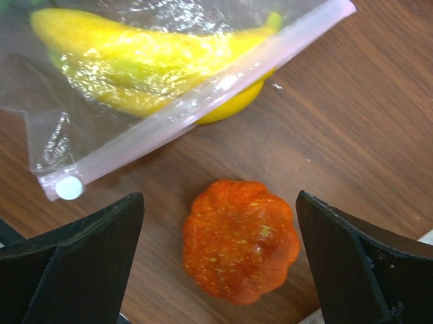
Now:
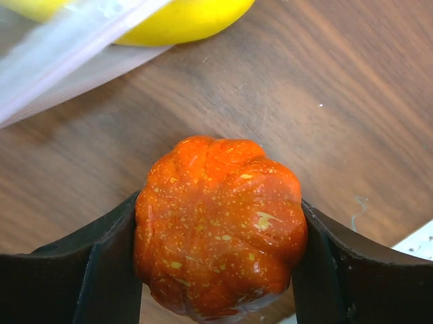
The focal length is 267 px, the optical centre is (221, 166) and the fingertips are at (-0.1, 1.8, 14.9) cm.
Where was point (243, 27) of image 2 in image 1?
[250, 108]
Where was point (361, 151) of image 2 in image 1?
[342, 194]
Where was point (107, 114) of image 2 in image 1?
[157, 167]
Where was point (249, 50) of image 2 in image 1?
[255, 123]
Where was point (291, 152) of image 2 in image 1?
[287, 193]
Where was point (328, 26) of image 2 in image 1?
[311, 106]
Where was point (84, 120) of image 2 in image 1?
[141, 171]
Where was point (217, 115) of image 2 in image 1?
[233, 168]
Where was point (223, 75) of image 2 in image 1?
[237, 141]
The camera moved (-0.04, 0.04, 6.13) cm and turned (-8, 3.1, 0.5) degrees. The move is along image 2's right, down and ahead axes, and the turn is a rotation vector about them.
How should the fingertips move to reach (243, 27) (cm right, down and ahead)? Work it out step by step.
Match in image 1: (250, 108)
Lens distortion: small
Without the rotation = (250, 108) rotated by (8, -3.1, -0.5) degrees = (236, 68)
Disparity in y = 68 − 27 = 41 px
Pixels from centre = 68 − 166 = -98 px
Depth = (focal length × move down − pixels from centre × move ahead) ÷ disparity = (267 × 0.04 − (-98) × 6.13) ÷ 41 = (10.68 − (-600.74)) ÷ 41 = 611.42 ÷ 41 = 14.9 cm
Right of the camera = (x − centre x) × depth ÷ focal length = (243 − 221) × 14.9 ÷ 267 = 1.2 cm
Down from the camera = (y − centre y) × depth ÷ focal length = (27 − 166) × 14.9 ÷ 267 = -7.8 cm
From the fingertips = (right, down, depth) − fingertips = (1.2, -7.8, 14.9) − (-0.1, 1.8, 14.9) = (1.3, -9.6, 0.0) cm
If I closed now, would that point be between the fingertips? no
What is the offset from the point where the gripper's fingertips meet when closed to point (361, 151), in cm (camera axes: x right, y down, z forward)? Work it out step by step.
Match in image 1: (342, 194)
Lens distortion: small
Without the rotation = (342, 194) rotated by (8, -3.1, -0.5) degrees = (325, 155)
Disparity in x = 325 − 361 = -36 px
Pixels from centre = 325 − 221 = 104 px
Depth = (focal length × move right − pixels from centre × move ahead) ÷ disparity = (267 × (-0.04) − 104 × 6.13) ÷ (-36) = (-10.68 − 637.52) ÷ (-36) = -648.2 ÷ (-36) = 18.0 cm
Right of the camera = (x − centre x) × depth ÷ focal length = (361 − 221) × 18.0 ÷ 267 = 9.4 cm
Down from the camera = (y − centre y) × depth ÷ focal length = (151 − 166) × 18.0 ÷ 267 = -1.0 cm
From the fingertips = (right, down, depth) − fingertips = (9.4, -1.0, 18.0) − (-0.1, 1.8, 14.9) = (9.5, -2.8, 3.1) cm
If I closed now, would that point be between the fingertips? no
